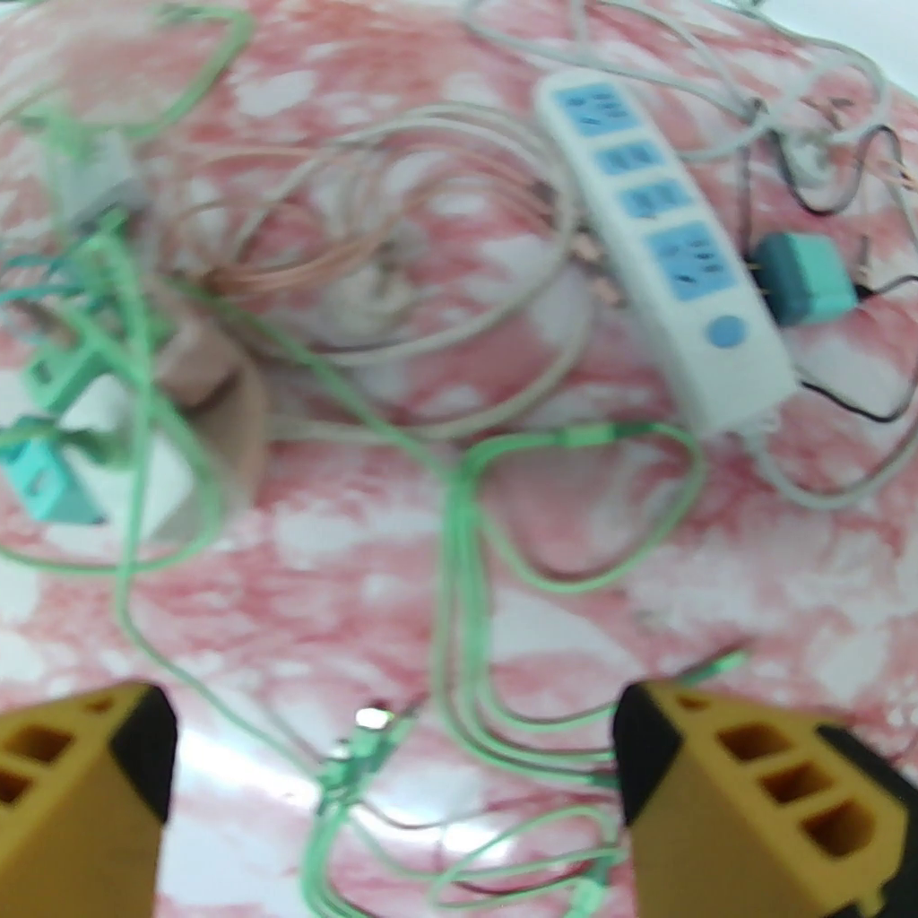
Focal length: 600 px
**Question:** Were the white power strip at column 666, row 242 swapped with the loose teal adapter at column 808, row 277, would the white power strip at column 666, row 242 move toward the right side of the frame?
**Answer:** yes

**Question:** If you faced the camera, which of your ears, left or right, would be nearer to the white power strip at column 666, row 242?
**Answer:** left

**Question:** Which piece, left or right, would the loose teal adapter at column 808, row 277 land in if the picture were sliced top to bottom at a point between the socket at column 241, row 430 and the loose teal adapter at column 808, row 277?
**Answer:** right

